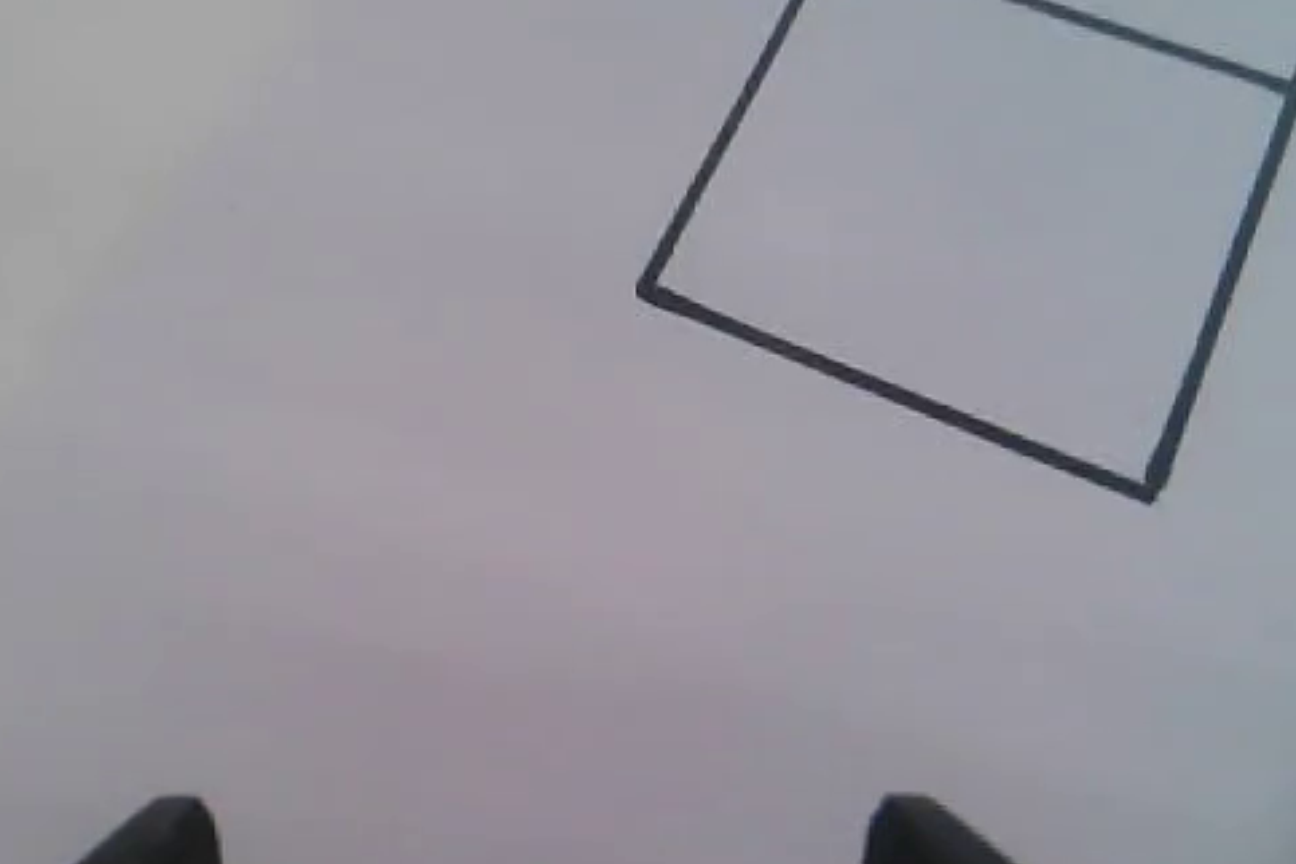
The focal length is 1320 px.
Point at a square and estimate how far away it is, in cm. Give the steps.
Pixel: (986, 224)
Edge pixels: (737, 100), (1237, 278)
Span in the image = sqrt((1237 - 737)^2 + (278 - 100)^2) = 531 px
Actual span: about 9.7 cm
Distance = focal length * actual span / span in the image = 1320 * 9.7 / 531 = 24.1 cm
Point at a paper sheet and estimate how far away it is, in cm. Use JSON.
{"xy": [478, 492], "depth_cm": 22.9}
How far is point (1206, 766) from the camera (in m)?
0.20
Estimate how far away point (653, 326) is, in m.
0.24
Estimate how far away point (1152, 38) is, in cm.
26.2
